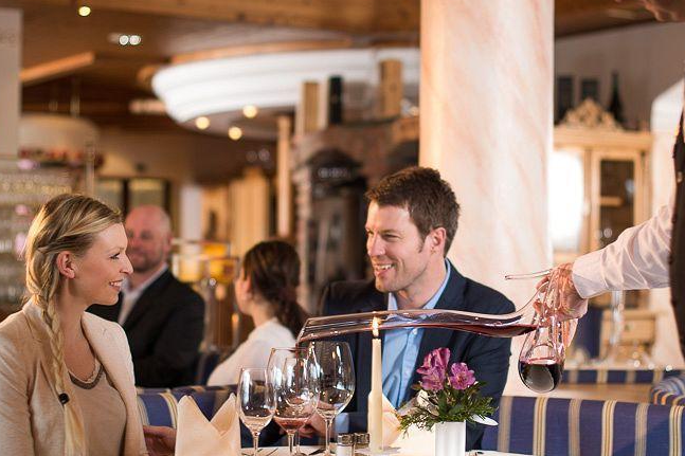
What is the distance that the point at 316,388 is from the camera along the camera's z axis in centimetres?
240

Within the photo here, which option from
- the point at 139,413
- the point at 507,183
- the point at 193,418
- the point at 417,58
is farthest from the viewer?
the point at 417,58

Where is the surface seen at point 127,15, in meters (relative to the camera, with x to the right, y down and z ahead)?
(-1.75, -1.74, 9.79)

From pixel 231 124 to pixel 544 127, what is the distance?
31.8 feet

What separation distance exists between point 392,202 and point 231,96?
8858 mm

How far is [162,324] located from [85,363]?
244cm

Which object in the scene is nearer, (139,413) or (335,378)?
(335,378)

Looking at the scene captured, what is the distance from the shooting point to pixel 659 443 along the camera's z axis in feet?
10.7

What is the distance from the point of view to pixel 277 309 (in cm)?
419

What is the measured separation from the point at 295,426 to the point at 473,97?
8.36 feet

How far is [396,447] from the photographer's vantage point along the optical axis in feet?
8.83

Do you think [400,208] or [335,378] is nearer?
[335,378]

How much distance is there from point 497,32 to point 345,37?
6.03 meters

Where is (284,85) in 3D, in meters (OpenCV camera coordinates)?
(-0.57, -1.39, 11.68)

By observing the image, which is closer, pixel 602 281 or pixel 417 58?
pixel 602 281

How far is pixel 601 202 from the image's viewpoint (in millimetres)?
8715

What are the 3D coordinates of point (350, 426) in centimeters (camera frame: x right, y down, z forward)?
(2, 55, 331)

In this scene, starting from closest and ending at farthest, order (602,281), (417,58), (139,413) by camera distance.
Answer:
(602,281) → (139,413) → (417,58)

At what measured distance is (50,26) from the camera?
10510mm

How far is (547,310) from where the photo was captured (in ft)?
7.00

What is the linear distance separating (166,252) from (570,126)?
4.04 m

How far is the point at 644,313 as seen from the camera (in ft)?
28.0

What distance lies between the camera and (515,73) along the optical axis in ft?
15.6
